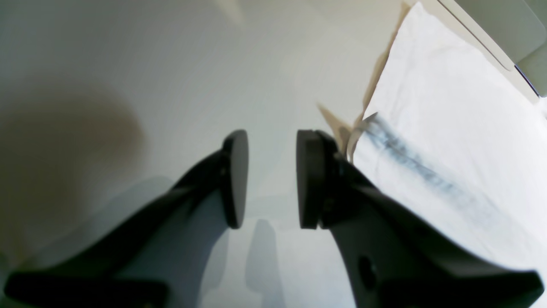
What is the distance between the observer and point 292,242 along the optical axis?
178 mm

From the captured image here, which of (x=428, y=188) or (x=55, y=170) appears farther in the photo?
(x=428, y=188)

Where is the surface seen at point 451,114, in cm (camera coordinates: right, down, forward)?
(23.6, -5.6, 31.2)

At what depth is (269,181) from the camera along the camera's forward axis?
19.1 centimetres

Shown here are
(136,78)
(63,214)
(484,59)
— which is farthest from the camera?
(484,59)

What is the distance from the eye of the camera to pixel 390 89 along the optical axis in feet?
0.95

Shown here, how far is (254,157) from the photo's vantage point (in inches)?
7.71

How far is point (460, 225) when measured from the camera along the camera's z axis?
23.5 centimetres

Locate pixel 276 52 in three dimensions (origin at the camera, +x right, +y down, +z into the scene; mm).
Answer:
(-2, -114, 255)

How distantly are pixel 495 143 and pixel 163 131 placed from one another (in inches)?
16.27

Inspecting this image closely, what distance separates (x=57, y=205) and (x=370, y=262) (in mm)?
179

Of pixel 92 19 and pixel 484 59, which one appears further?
pixel 484 59

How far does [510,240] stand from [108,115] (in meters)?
0.41

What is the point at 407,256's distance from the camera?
5.5 cm

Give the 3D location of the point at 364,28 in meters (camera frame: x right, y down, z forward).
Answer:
(0.123, -0.182, 0.331)

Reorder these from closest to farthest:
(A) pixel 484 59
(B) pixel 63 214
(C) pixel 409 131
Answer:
1. (B) pixel 63 214
2. (C) pixel 409 131
3. (A) pixel 484 59

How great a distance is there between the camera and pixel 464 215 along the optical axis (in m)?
0.24

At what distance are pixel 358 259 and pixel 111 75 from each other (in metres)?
0.22

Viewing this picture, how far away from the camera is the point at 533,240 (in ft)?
0.86

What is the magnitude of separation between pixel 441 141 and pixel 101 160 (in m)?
0.34

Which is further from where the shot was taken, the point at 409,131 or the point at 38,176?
the point at 409,131

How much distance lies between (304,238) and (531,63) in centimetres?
59.4

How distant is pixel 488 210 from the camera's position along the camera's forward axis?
0.845ft
